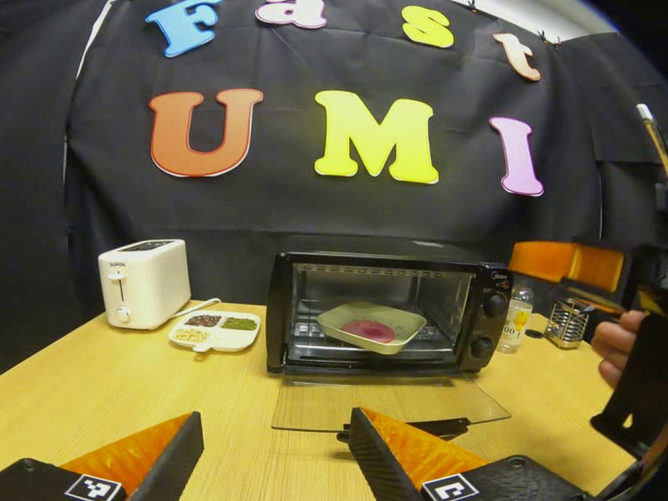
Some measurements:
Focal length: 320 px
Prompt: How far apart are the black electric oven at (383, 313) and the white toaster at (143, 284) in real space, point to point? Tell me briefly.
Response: ~41.1 centimeters

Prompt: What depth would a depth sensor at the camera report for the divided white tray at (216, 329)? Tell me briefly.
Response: Estimated at 48.2 centimeters.

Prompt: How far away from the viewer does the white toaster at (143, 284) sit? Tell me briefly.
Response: I'd say 45.5 centimeters.

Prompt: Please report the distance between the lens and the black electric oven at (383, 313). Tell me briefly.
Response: Approximately 50.0 centimeters.

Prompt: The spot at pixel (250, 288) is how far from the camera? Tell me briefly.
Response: 75.7 centimeters.

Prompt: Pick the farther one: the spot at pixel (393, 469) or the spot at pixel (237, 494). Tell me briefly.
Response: The spot at pixel (237, 494) is farther.

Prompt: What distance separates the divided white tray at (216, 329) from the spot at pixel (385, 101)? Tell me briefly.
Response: Approximately 75.4 centimeters.

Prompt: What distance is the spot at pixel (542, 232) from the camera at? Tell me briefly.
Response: About 81.7 centimeters.

